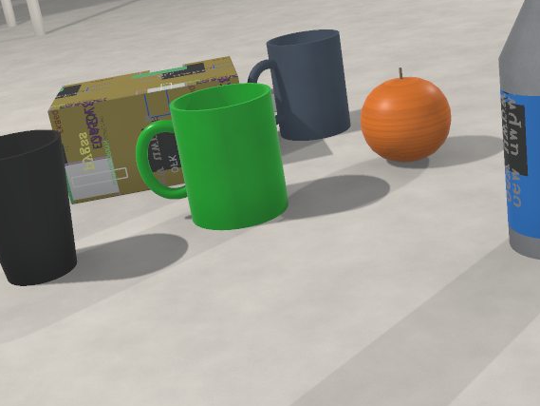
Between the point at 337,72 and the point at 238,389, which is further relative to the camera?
the point at 337,72

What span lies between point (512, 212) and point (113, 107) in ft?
1.269

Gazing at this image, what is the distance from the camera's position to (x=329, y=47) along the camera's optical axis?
841 mm

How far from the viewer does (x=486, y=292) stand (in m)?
0.507

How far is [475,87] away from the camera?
95.9 centimetres

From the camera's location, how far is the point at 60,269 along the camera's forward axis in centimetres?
62.9

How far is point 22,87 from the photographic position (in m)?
1.431

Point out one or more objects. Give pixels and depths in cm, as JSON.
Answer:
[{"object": "mug", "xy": [307, 84], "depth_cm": 84.5}, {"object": "box", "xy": [118, 122], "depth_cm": 76.9}, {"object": "cup", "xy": [23, 203], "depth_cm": 59.5}]

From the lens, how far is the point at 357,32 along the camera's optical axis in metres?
1.420

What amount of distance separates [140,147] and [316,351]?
27.8 centimetres

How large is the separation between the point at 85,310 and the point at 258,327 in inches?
5.28

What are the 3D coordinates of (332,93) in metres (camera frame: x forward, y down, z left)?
(0.855, -0.112, -0.065)

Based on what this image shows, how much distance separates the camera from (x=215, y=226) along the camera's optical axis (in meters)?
0.670

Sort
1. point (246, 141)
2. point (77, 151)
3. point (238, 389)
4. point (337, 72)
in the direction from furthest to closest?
point (337, 72) → point (77, 151) → point (246, 141) → point (238, 389)

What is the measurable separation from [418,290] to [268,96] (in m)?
0.215

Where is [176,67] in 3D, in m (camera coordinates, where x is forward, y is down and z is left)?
(0.855, -0.139, 0.096)

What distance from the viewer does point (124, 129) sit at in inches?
30.41

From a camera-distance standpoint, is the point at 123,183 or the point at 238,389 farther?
the point at 123,183
